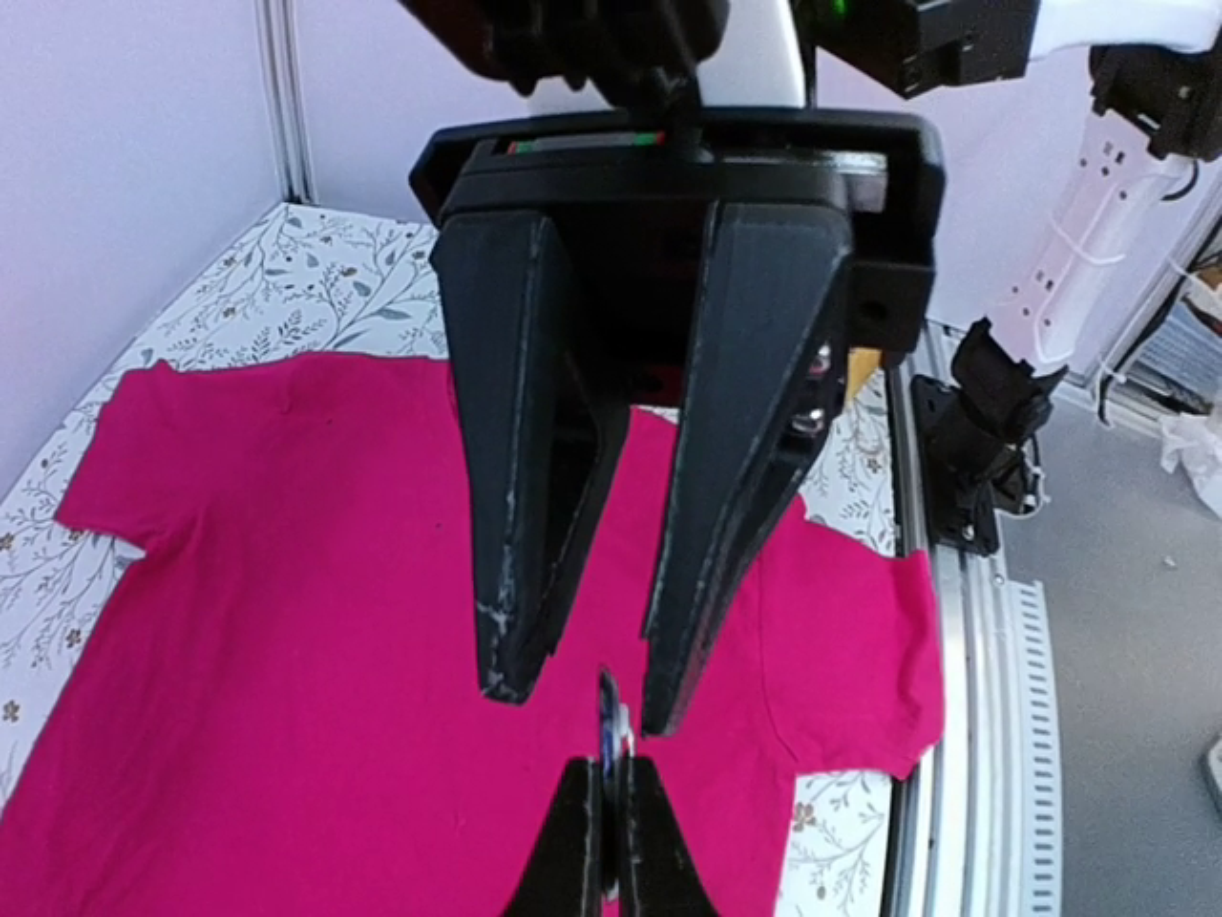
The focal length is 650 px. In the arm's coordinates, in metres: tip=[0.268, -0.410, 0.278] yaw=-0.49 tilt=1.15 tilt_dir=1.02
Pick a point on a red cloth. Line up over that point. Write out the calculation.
Red cloth: pixel (273, 740)
Going straight down, the gripper lands at: (540, 871)
Gap right in the image ~ -0.159 m
Gap up in the image ~ 0.057 m
Image right, in the arm's axes = (cos(yaw), sin(yaw)) = (cos(-0.49), sin(-0.49)) = (0.882, -0.471)
Image up, in the arm's axes = (-sin(yaw), cos(yaw)) = (0.471, 0.882)
Move = gap right * image right + gap up * image up = -0.159 * (0.882, -0.471) + 0.057 * (0.471, 0.882) = (-0.113, 0.125) m
New position = tip + move = (0.268, -0.410) + (-0.113, 0.125) = (0.155, -0.285) m
Length of the move = sqrt((-0.113)**2 + 0.125**2) = 0.169 m
Lined up already (within 0.02 m)? 0.169 >= 0.02, so no
